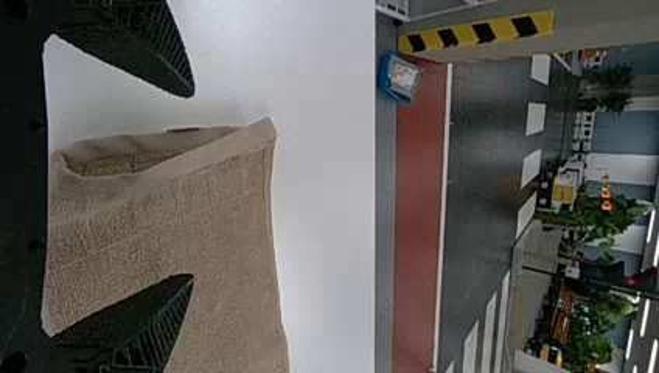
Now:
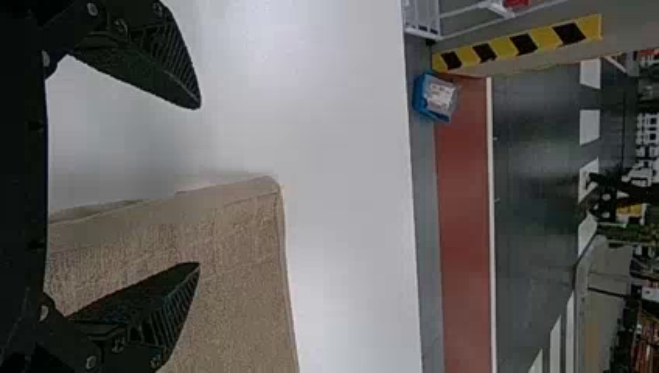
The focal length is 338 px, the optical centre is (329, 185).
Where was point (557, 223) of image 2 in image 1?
[500, 206]
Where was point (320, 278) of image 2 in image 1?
[290, 226]
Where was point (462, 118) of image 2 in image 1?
[423, 101]
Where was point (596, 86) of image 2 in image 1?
[544, 81]
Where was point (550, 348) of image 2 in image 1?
[486, 319]
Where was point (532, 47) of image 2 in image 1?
[491, 36]
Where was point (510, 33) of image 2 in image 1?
[472, 21]
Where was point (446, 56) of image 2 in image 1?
[412, 38]
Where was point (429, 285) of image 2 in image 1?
[383, 259]
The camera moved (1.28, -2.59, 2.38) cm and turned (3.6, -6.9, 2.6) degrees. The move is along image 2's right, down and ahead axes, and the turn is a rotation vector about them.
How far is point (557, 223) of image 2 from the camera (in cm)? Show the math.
Same point in image 1: (500, 206)
Lens distortion: small
Corrected for the turn = (500, 206) rotated by (-3.6, 6.9, -2.6) degrees = (557, 220)
Parallax in y = 220 − 223 = -3 px, too small to triangulate
Estimated depth ≈ 457.6 cm
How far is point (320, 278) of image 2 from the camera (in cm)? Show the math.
Same point in image 1: (290, 226)
Lens distortion: small
Corrected for the turn = (290, 226) rotated by (-3.6, 6.9, -2.6) degrees = (333, 248)
Parallax in y = 248 − 278 = -30 px
Pixels from centre = 248 − 185 = 63 px
Depth = (focal length × move down − pixels from centre × move ahead) ÷ parallax = (338 × (-2.59) − 63 × 2.38) ÷ (-30) = (-875.42 − 149.94) ÷ (-30) = -1025.36 ÷ (-30) = 34.2 cm
